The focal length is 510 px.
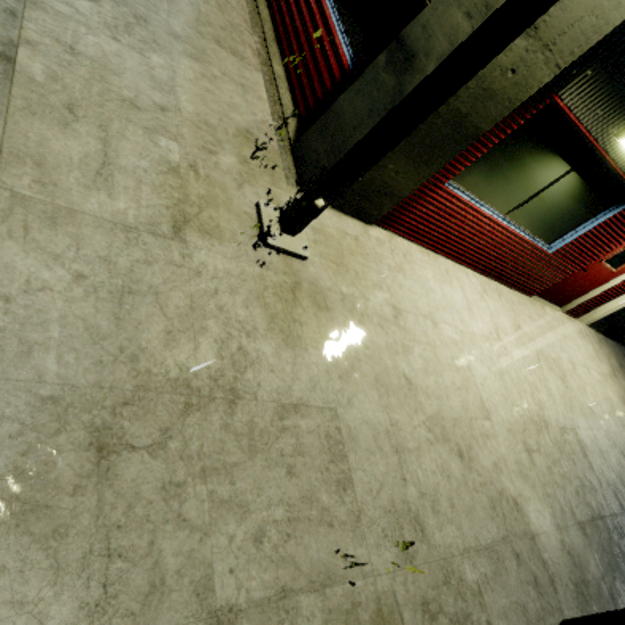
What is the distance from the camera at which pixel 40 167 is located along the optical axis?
351 centimetres

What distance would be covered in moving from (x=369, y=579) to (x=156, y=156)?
3641 millimetres

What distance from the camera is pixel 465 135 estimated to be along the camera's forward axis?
17.0 ft

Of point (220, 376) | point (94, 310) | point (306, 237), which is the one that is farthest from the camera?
point (306, 237)

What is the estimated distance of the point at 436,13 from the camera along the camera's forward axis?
4729 mm

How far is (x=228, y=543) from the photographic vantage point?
307 cm

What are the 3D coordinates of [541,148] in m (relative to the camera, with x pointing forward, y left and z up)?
(6.04, -2.88, 2.06)

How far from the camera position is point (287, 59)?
660 centimetres

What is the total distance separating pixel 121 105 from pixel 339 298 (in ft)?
8.31

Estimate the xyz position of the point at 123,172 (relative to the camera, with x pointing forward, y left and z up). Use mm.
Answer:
(3974, 1415, 1074)

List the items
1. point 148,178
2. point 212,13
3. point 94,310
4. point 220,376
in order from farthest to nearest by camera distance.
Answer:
point 212,13 > point 148,178 > point 220,376 > point 94,310

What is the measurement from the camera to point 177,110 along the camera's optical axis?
189 inches

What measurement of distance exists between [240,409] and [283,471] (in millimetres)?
516

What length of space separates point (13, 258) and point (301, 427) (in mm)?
2155

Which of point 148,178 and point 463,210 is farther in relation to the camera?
point 463,210

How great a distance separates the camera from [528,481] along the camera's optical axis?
5706mm

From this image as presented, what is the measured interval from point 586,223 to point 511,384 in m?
3.07

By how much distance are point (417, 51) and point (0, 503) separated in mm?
4816

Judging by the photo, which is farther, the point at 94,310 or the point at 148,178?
the point at 148,178

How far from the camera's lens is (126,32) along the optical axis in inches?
192

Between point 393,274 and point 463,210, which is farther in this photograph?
point 463,210

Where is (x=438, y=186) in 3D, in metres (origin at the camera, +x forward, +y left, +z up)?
(6.14, -1.58, 1.57)

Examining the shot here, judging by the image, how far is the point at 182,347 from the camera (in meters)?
3.54
